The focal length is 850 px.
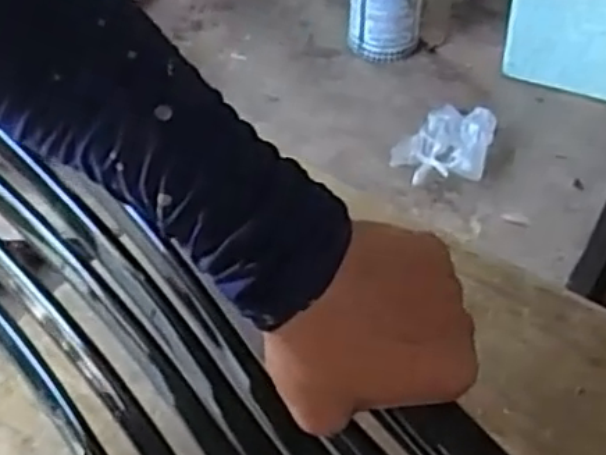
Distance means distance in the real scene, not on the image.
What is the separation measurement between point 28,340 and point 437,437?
0.384 metres

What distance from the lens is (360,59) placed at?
1869mm

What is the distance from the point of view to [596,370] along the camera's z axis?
2.600 ft

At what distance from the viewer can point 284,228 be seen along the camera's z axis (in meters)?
0.332

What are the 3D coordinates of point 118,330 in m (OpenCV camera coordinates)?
(-0.131, 0.073, 0.604)

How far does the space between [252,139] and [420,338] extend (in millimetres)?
112

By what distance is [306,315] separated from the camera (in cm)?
34.7

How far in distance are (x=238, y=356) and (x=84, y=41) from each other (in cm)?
24.2

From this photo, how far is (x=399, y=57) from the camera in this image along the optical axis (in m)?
1.863

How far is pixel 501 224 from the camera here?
5.114ft

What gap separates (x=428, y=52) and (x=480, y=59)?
115mm

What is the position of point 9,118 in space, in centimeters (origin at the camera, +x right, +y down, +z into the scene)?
(-11.3, -4.1, 32.9)

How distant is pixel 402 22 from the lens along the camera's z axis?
71.86 inches

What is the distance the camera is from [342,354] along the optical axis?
0.359 meters

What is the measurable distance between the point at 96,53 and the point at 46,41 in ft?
0.060

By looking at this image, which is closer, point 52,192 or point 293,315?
point 293,315

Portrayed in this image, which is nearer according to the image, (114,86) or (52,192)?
(114,86)

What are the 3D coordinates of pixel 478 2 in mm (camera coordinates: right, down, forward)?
(419, -535, 2007)

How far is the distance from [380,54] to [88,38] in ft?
5.238

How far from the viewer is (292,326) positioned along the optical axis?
0.348 metres
